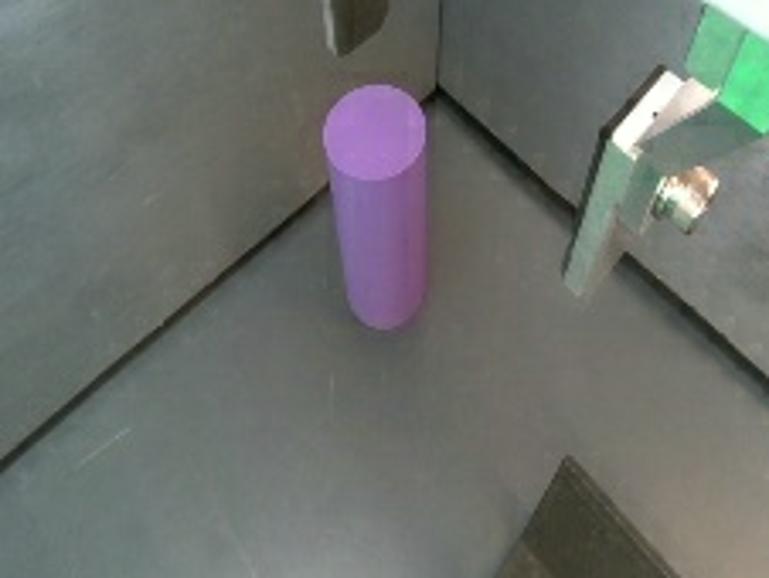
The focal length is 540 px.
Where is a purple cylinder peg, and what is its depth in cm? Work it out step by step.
Pixel: (372, 137)
Edges: (336, 208), (425, 206)
Apparent size = √((425 − 336)² + (208 − 206)²) = 89 px
Real size ≈ 4.5 cm
Distance from the camera = focal length × real size / apparent size = 540 × 4.5 / 89 = 27.3 cm
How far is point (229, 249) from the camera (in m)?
0.333
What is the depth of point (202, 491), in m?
0.277
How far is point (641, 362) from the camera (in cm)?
31.2
